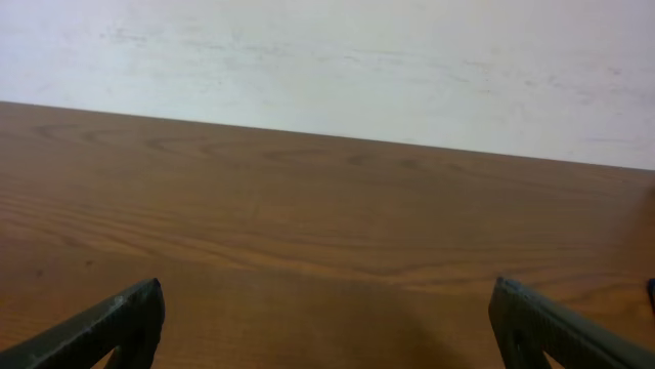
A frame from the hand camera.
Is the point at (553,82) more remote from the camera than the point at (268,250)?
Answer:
Yes
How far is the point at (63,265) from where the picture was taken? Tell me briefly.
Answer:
Estimated at 30.7 cm.
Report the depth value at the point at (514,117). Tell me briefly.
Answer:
I'd say 56.8 cm.
